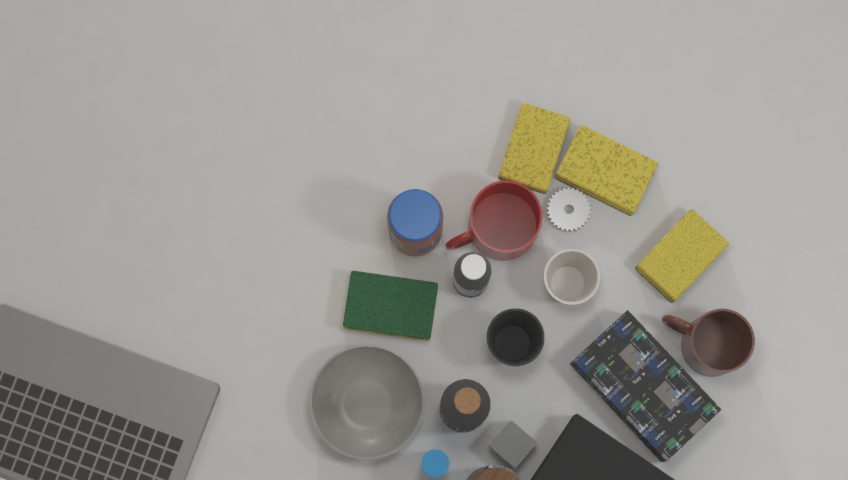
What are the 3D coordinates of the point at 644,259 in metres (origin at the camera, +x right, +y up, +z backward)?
(0.278, -0.025, -2.363)

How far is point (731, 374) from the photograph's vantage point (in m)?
2.38

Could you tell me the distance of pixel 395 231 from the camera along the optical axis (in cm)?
226.4

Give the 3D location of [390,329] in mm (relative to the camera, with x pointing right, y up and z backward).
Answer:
(-42, -113, -2356)

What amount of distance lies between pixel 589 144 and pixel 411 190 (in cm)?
26.0

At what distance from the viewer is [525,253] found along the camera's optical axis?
2.40 metres

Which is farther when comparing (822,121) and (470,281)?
(822,121)

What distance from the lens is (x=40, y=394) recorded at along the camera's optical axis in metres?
2.36

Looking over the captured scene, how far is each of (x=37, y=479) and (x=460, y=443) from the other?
1.750ft

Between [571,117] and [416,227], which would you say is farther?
[571,117]

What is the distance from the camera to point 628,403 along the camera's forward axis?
2319 millimetres

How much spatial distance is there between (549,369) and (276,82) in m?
0.51

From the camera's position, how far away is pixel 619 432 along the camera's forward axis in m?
2.37

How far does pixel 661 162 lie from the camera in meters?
2.42

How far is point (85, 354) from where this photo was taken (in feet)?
7.78

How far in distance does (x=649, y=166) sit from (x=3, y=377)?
0.86 m
